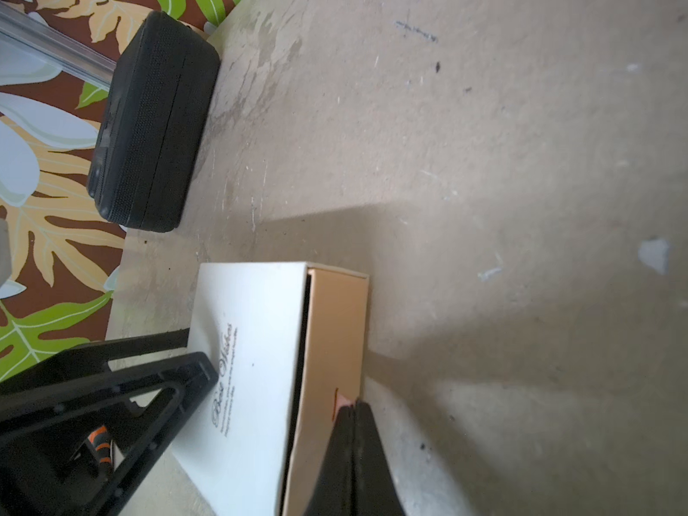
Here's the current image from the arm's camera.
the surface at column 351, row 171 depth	6 inches
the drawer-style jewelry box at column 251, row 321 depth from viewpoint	5 inches
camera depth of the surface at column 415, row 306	4 inches
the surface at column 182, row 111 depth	11 inches
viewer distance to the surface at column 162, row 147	11 inches
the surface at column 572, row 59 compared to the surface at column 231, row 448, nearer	the surface at column 572, row 59
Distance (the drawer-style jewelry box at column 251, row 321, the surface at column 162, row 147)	10 inches
